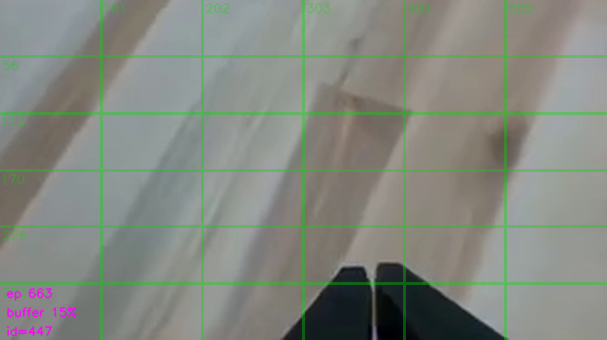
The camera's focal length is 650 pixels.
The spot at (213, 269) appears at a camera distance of 237 mm.
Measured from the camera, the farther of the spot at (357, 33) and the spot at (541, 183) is the spot at (357, 33).
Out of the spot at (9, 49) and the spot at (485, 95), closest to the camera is the spot at (485, 95).
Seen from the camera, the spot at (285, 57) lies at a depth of 277 mm.
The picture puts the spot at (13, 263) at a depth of 256 mm.
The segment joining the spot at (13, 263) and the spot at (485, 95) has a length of 196 mm.
